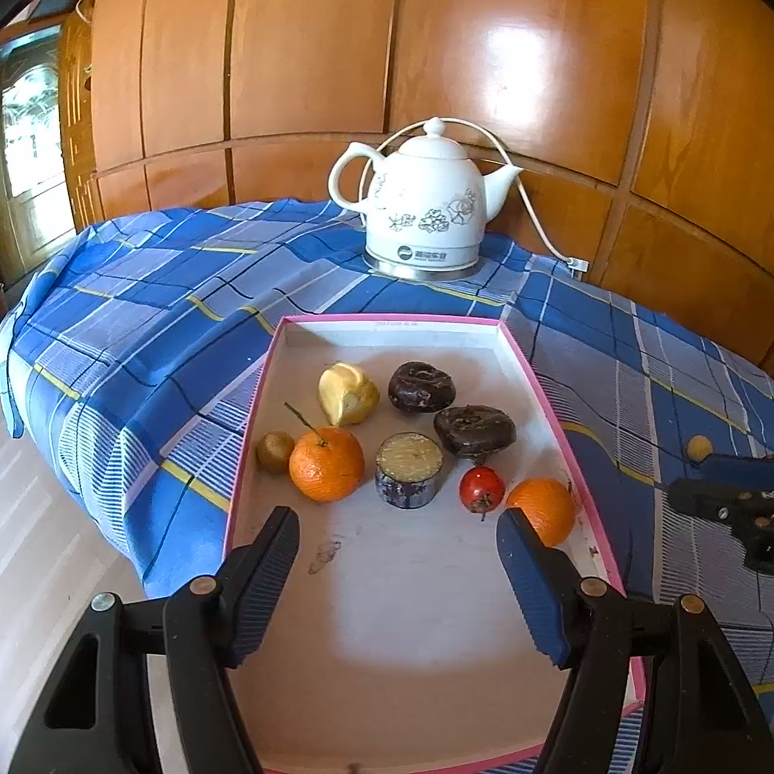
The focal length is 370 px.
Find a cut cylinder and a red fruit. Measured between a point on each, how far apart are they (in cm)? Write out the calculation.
Cut cylinder: pixel (409, 469), depth: about 18.9 cm
Red fruit: pixel (481, 487), depth: about 18.9 cm
Gap in the image plane: about 4.0 cm
Depth gap = 18.9 - 18.9 = 0.0 cm
Straight-line distance = sqrt(gap in the image plane^2 + depth gap^2) = sqrt(4.0^2 + 0.0^2) = 4.0 cm
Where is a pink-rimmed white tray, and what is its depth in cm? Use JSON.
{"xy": [257, 405], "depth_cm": 21.7}
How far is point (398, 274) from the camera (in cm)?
41.5
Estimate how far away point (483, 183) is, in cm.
36.3
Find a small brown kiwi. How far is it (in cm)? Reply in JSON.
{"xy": [275, 453], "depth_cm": 19.8}
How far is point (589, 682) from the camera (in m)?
0.041
